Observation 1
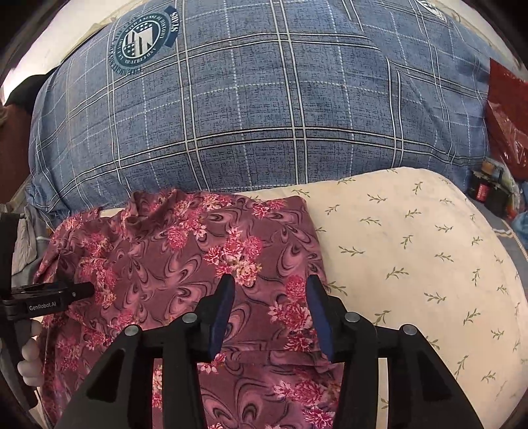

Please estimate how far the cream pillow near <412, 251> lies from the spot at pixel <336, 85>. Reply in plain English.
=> The real-world distance between the cream pillow near <412, 251> and the spot at pixel <336, 85> is approximately 8.8 inches.
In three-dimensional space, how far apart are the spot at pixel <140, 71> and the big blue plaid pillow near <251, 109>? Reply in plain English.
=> The spot at pixel <140, 71> and the big blue plaid pillow near <251, 109> are 7.4 inches apart.
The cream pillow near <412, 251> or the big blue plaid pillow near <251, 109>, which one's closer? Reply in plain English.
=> Depth-wise, of the big blue plaid pillow near <251, 109> and the cream pillow near <412, 251>, the nearer is the cream pillow.
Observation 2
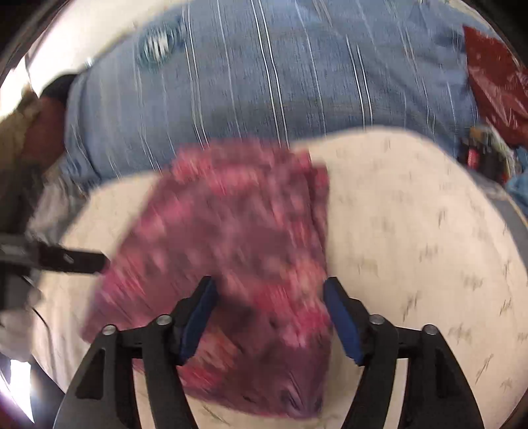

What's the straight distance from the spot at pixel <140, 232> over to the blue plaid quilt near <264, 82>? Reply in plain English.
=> The estimated distance from the blue plaid quilt near <264, 82> to the spot at pixel <140, 232> is 12.4 inches.
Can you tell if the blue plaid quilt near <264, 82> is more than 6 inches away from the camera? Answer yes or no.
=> yes
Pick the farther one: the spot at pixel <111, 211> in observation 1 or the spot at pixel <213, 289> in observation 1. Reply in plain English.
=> Between the spot at pixel <213, 289> in observation 1 and the spot at pixel <111, 211> in observation 1, the one that lies farther from the camera is the spot at pixel <111, 211> in observation 1.
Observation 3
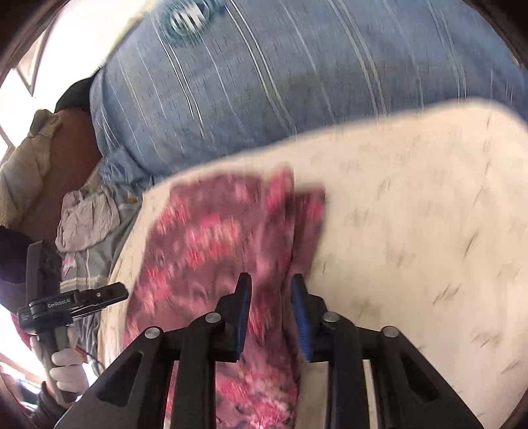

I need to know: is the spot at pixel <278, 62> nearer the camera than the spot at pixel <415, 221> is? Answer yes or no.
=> no
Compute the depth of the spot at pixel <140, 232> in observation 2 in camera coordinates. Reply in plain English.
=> From the look of it, the spot at pixel <140, 232> in observation 2 is 7.9 inches from the camera.
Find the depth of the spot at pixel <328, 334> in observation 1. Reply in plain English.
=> In camera coordinates, the spot at pixel <328, 334> in observation 1 has a depth of 2.8 inches.
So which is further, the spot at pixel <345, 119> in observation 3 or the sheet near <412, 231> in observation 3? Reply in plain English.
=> Seen from the camera, of the spot at pixel <345, 119> in observation 3 and the sheet near <412, 231> in observation 3 the further one is the spot at pixel <345, 119> in observation 3.
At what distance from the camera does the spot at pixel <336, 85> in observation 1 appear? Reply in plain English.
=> In camera coordinates, the spot at pixel <336, 85> in observation 1 has a depth of 8.0 inches.
